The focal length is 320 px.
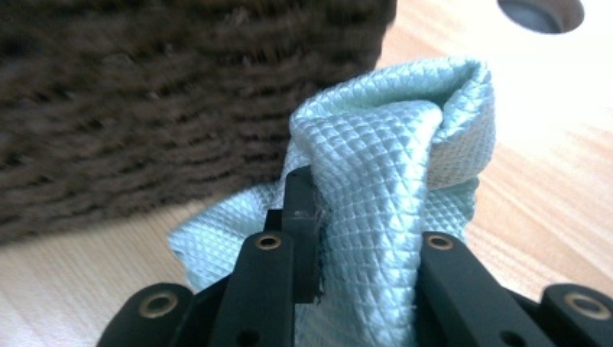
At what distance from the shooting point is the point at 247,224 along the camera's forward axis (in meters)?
0.110

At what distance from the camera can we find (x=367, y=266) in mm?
67

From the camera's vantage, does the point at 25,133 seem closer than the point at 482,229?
Yes

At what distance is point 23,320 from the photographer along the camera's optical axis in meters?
0.118

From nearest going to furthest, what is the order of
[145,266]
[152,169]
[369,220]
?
[369,220]
[152,169]
[145,266]

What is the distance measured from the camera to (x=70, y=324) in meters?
0.118

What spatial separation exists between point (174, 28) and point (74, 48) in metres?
0.019

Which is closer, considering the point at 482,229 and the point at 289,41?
the point at 289,41

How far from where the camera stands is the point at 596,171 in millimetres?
144

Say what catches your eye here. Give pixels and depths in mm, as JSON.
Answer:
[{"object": "pale cloth", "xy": [391, 195], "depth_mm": 68}]

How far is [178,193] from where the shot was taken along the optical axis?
0.365ft

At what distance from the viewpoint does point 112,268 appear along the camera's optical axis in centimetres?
12.6

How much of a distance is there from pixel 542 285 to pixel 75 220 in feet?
0.609

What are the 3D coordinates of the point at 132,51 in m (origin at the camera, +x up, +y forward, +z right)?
(0.025, 0.065, -0.036)

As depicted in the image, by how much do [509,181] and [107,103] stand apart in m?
0.157

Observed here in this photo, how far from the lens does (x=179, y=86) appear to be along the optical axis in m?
0.076

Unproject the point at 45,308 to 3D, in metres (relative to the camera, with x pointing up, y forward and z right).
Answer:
(-0.052, 0.120, -0.100)

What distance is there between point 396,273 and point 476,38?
0.163 meters
